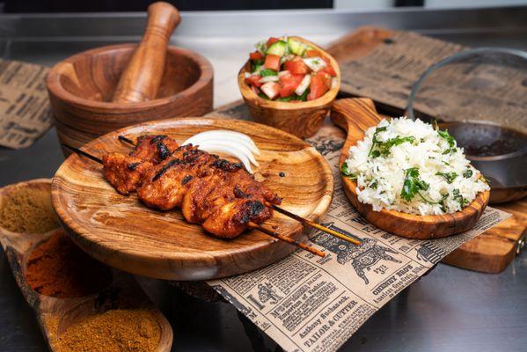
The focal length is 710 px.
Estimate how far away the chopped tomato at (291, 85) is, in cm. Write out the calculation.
Edges: (287, 71), (287, 96)
True size ~ 2.6 cm
Apparent size = 96 - 71 = 25 px
Depth = focal length * true size / apparent size = 710 * 2.6 / 25 = 73.8 cm
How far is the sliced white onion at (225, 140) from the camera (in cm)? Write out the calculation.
Edges: (182, 144), (258, 148)
True size ~ 7.3 cm
Apparent size = sqrt((258 - 182)**2 + (148 - 144)**2) = 76 px
Depth = focal length * true size / apparent size = 710 * 7.3 / 76 = 68.2 cm
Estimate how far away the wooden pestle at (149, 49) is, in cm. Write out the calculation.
Edges: (168, 3), (132, 103)
True size ~ 11.9 cm
Apparent size = sqrt((168 - 132)**2 + (103 - 3)**2) = 106 px
Depth = focal length * true size / apparent size = 710 * 11.9 / 106 = 79.7 cm
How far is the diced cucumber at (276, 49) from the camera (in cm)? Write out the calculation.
Edges: (266, 49), (287, 49)
True size ~ 2.2 cm
Apparent size = 287 - 266 = 21 px
Depth = focal length * true size / apparent size = 710 * 2.2 / 21 = 74.4 cm
